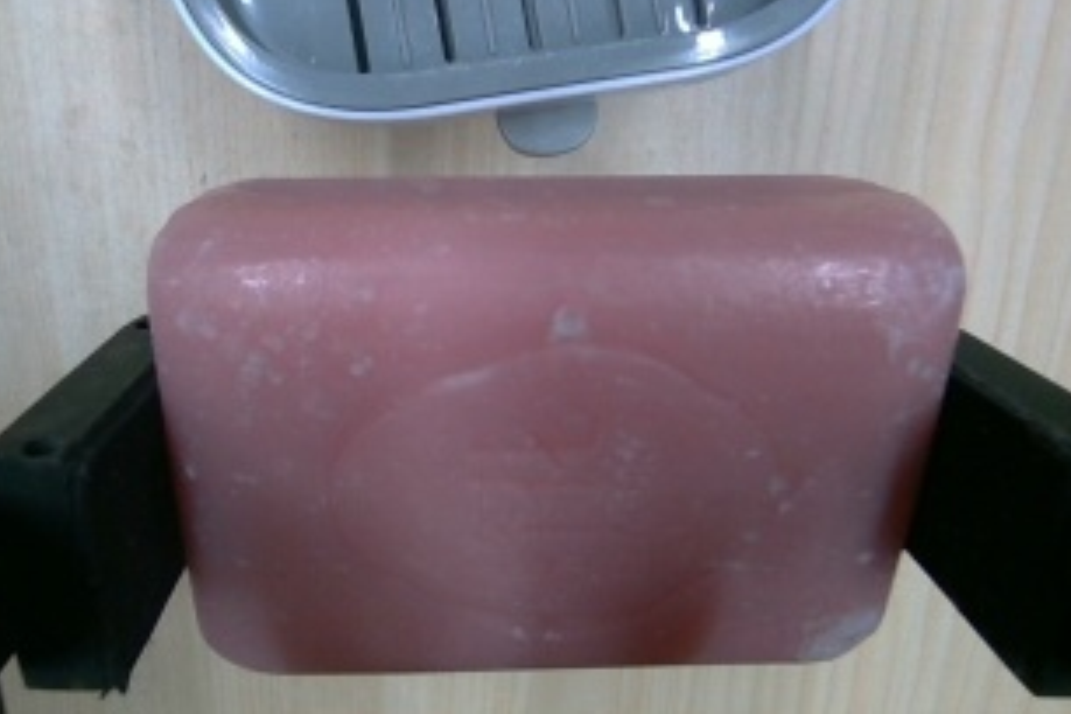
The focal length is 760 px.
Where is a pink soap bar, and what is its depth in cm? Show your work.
Pixel: (554, 397)
Edges: (169, 425), (932, 425)
Apparent size = 932 − 169 = 763 px
True size ≈ 7.5 cm
Distance = focal length × true size ÷ apparent size = 760 × 7.5 ÷ 763 = 7.5 cm
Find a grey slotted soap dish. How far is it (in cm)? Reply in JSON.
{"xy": [439, 29], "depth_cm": 14.6}
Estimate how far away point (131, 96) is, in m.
0.179
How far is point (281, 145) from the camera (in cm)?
18.6
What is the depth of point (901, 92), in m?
0.200
